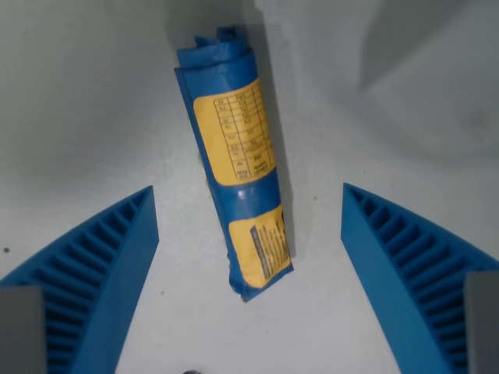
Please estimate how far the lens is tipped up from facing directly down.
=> 27°
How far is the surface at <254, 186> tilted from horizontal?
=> 12°
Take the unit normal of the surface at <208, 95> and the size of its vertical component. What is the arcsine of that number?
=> 73°
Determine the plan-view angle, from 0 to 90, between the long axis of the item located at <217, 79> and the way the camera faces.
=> 7°
